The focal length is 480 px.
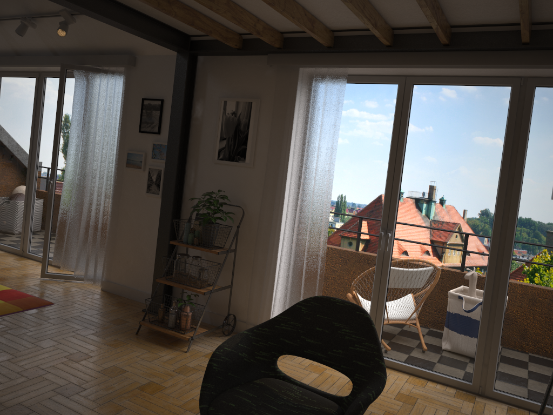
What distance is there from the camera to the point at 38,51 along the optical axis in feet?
17.5

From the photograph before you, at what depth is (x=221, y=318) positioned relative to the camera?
4.16 m

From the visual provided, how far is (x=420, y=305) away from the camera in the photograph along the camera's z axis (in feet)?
11.8

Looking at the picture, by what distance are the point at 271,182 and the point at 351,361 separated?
78.5 inches

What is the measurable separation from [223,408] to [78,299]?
3016 mm

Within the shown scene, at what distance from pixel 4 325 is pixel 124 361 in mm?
1119

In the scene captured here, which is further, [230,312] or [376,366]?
[230,312]

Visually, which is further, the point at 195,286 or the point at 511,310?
the point at 195,286

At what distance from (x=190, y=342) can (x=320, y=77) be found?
2.24m

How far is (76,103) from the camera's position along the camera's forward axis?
491 cm

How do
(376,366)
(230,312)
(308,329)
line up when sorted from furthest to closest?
(230,312) > (308,329) > (376,366)

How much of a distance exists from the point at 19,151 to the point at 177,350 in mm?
3817

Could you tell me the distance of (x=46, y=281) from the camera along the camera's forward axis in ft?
16.2

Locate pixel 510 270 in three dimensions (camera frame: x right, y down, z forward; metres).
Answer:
(1.62, 0.58, 3.32)

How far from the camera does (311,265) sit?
3.71m

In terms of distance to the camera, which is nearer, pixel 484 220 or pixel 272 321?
pixel 272 321

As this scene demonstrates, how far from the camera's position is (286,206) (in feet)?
12.8

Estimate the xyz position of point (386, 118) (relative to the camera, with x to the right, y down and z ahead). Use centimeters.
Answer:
(87, -54, 375)

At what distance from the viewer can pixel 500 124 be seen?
11.0ft

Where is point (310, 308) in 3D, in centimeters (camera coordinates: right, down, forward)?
(17, 61, 238)

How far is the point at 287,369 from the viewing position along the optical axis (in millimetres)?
3448

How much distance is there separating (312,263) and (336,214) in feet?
1.58

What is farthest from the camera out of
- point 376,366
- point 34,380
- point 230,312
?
point 230,312
